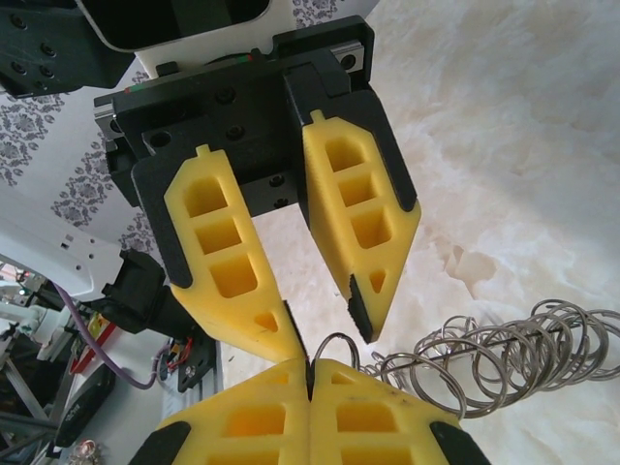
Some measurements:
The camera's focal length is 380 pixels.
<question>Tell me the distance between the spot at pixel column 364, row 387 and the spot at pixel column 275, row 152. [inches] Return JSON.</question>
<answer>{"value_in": 3.8}</answer>
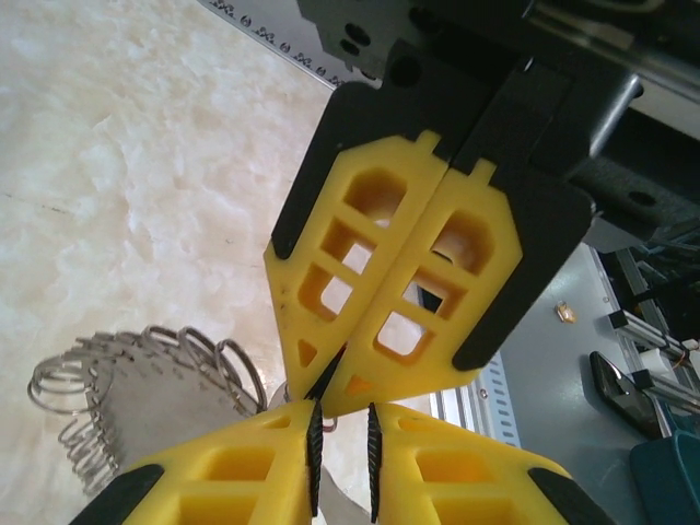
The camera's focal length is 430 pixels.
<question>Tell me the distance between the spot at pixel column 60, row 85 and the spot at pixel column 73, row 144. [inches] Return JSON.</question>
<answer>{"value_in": 2.1}</answer>
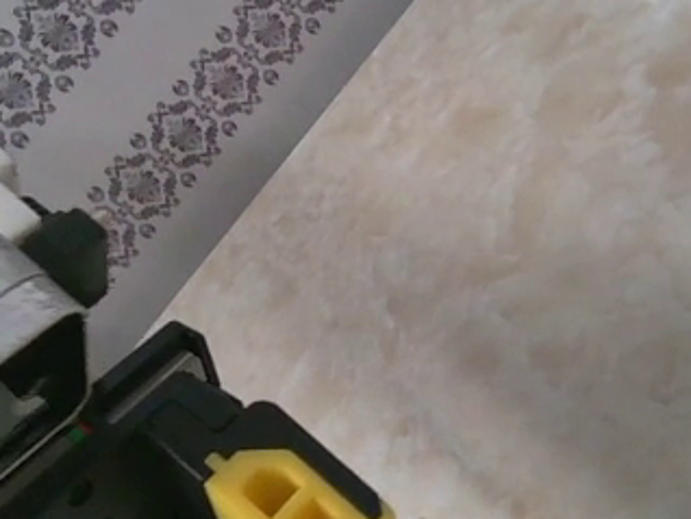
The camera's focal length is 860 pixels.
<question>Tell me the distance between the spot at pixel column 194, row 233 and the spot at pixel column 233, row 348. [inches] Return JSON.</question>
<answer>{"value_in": 7.8}</answer>
